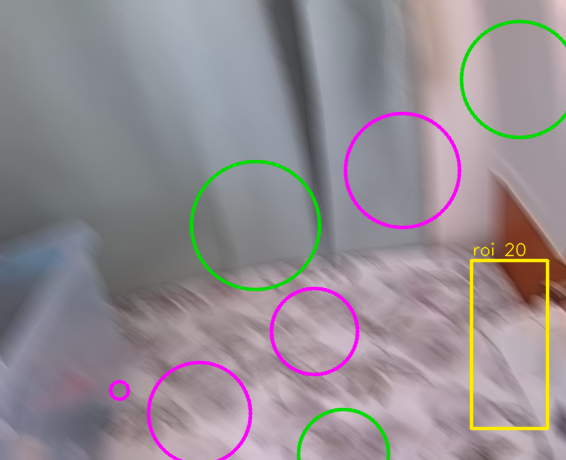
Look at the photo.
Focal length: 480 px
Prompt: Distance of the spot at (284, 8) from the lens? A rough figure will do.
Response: 432 mm.

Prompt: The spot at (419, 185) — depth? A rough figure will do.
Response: 543 mm.

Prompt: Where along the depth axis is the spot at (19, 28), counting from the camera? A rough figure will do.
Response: 383 mm.

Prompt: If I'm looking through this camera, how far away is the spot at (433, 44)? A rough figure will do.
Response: 480 mm.

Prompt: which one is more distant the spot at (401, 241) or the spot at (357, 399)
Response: The spot at (401, 241).

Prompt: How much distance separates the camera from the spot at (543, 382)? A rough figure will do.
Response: 328 mm.

